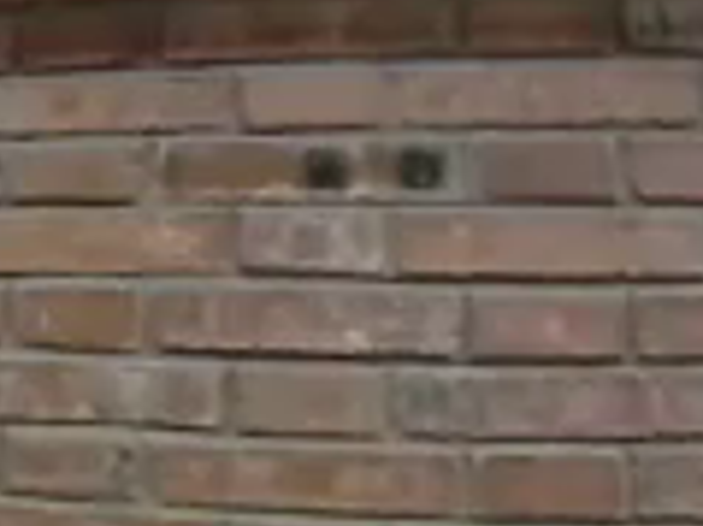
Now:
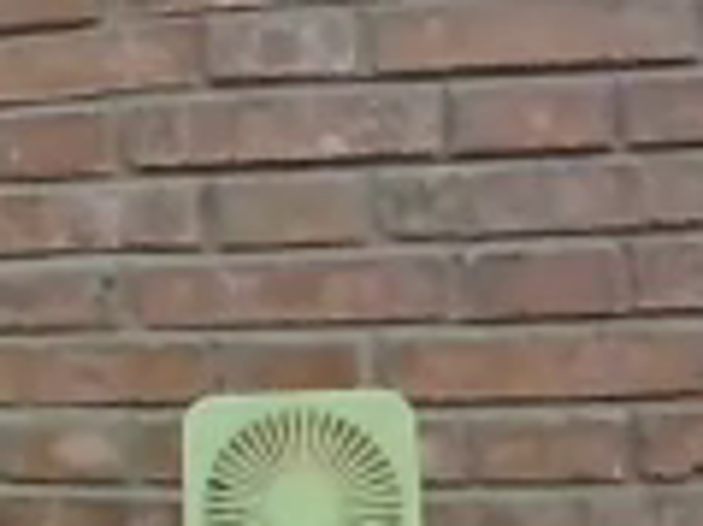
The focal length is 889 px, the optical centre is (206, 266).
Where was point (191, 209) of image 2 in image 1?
[213, 392]
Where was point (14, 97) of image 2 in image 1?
[48, 267]
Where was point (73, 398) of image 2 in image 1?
out of view
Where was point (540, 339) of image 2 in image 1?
out of view
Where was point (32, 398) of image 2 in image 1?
out of view
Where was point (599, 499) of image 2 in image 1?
out of view
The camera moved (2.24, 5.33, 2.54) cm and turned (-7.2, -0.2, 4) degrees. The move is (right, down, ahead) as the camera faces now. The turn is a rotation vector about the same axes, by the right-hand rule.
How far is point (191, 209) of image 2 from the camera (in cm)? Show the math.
In image 1: (213, 392)
Lens distortion: small
Without the rotation = (213, 392) rotated by (7.2, 0.2, -4) degrees = (221, 279)
Shift in y = 279 - 209 = 70 px
Pixels from centre = 279 - 266 = 13 px
Depth = (focal length * move down - pixels from centre * move ahead) / shift = (889 * 5.33 - 13 * 2.54) / 70 = (4738.37 - 33.02) / 70 = 4705.35 / 70 = 67.2 cm
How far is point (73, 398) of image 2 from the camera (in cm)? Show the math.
In image 1: out of view, so can't triangulate
Depth ~ 68.5 cm
